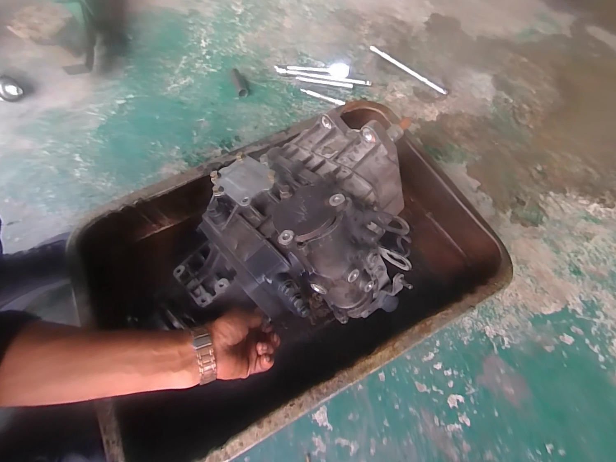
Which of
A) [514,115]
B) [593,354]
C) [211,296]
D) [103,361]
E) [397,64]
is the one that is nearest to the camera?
[103,361]

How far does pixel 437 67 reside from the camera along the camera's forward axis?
0.777 m

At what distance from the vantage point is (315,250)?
0.341 meters

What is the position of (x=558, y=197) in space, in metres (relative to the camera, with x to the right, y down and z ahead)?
(0.510, -0.068, 0.608)

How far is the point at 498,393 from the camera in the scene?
47.1cm

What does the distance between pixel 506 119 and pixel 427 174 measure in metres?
0.314

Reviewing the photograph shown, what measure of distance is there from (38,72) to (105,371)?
953 millimetres

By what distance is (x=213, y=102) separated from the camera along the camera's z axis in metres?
0.757

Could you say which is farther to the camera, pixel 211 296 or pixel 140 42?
pixel 140 42

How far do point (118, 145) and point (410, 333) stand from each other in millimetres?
755

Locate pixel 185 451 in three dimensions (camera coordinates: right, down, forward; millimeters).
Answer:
(-152, 274, 370)

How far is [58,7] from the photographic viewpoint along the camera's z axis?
681 mm

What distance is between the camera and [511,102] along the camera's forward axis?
2.351 ft

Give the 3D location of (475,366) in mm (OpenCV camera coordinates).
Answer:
(274, 222, 490)

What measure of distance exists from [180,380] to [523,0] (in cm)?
128.5

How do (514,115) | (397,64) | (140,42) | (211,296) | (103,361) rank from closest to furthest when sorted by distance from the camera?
(103,361) → (211,296) → (514,115) → (397,64) → (140,42)

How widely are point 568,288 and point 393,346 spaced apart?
0.361 meters

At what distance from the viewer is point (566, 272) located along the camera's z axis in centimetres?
54.2

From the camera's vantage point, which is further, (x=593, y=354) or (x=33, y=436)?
(x=593, y=354)

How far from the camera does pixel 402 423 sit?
46.3 centimetres

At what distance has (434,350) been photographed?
503 millimetres

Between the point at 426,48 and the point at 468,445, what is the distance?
0.916m

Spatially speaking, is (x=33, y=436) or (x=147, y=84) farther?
(x=147, y=84)
